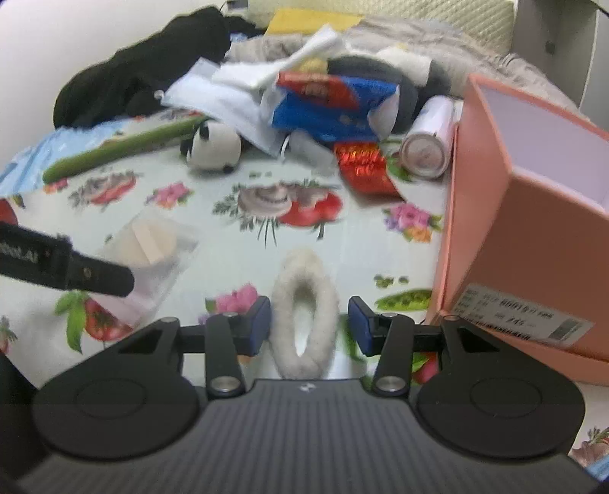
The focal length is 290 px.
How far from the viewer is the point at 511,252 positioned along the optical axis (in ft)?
0.319

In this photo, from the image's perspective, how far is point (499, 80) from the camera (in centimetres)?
49.2

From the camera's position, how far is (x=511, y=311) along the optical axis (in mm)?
114

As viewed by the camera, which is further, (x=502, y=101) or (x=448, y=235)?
(x=502, y=101)

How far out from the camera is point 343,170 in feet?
0.957

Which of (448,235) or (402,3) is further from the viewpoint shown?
(402,3)

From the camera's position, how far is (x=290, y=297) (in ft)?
0.526

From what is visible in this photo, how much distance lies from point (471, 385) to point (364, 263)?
0.517 feet

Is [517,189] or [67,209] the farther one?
[67,209]

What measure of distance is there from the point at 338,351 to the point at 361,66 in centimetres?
32.9

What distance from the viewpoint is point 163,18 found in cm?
125.3

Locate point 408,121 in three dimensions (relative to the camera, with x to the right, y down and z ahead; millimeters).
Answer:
(151, -175, 381)

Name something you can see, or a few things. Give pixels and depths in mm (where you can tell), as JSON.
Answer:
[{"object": "fluffy hair tie", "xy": [305, 315]}, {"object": "box", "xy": [533, 236], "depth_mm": 87}]

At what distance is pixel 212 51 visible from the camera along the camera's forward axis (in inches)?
21.95

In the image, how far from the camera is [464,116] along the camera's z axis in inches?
10.55

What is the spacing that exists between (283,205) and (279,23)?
1685 mm

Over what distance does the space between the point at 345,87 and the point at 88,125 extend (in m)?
0.609

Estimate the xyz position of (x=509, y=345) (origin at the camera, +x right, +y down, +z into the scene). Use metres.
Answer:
(0.064, 0.034, 0.068)
